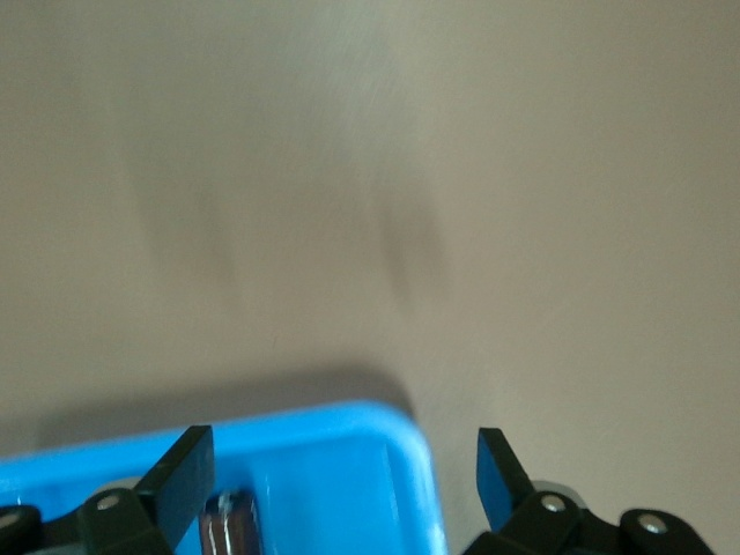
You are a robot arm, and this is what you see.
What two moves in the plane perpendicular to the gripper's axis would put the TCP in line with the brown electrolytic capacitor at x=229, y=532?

6.2 cm to the left; 6.9 cm down

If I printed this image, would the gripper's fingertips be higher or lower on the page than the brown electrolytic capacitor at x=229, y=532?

Higher

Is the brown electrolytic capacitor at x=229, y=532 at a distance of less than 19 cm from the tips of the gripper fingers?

Yes

